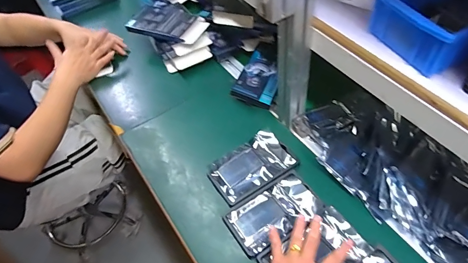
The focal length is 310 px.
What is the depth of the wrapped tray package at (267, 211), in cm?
54.4
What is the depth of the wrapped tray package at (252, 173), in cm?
59.4
